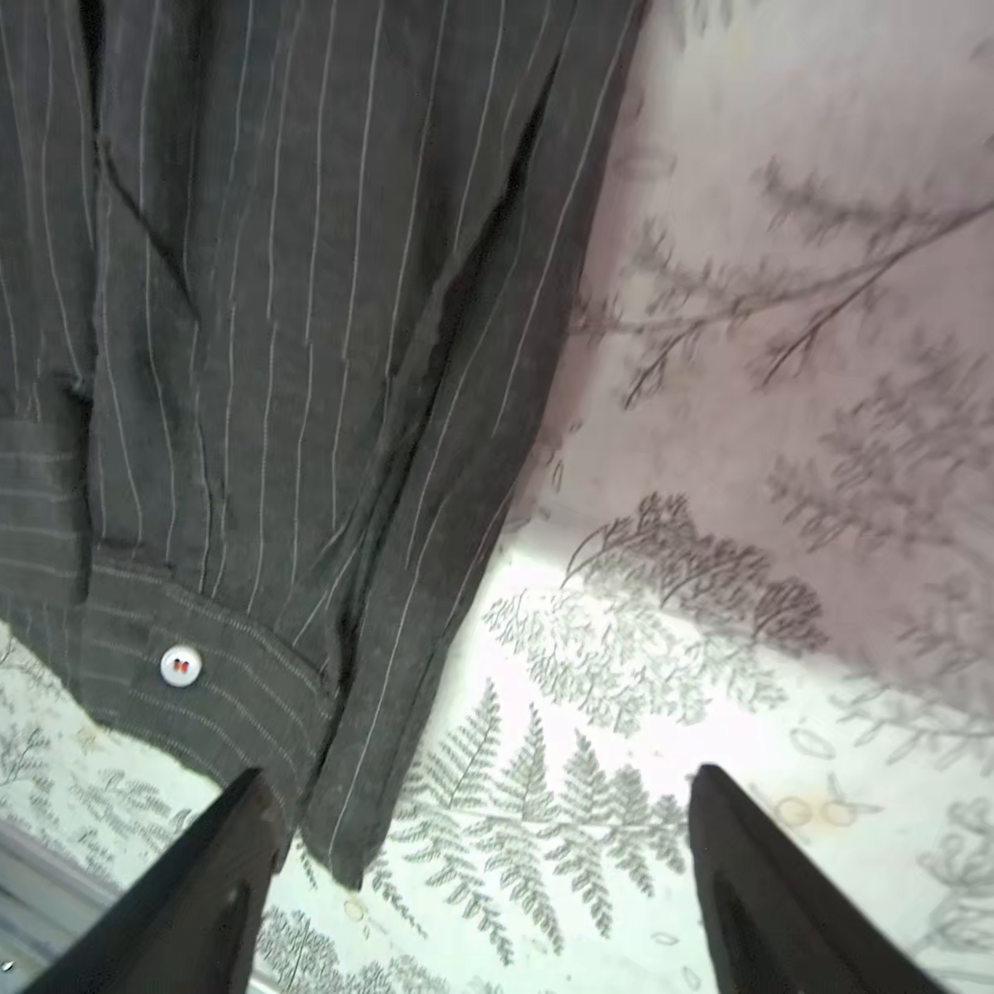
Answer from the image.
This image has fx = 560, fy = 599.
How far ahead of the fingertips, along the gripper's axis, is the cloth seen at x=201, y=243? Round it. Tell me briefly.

Roughly 4 inches.

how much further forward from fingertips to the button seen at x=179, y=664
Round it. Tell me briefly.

3 inches more.

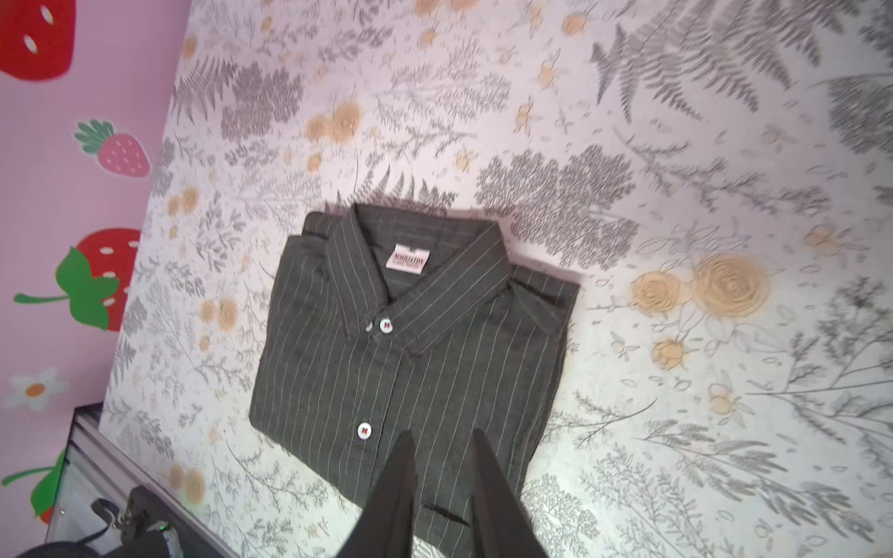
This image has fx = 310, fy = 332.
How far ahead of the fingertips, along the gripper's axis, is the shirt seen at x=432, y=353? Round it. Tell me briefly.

Roughly 5 inches.

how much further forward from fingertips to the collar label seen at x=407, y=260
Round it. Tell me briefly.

7 inches more.

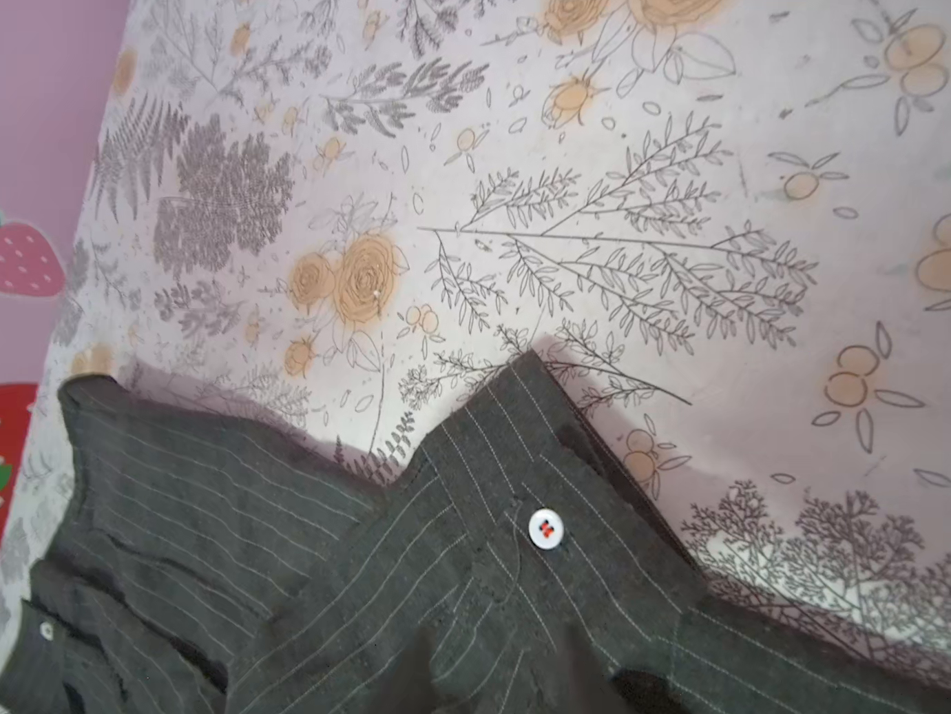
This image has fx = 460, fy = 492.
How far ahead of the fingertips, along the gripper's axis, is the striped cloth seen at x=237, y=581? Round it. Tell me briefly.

Roughly 5 inches.

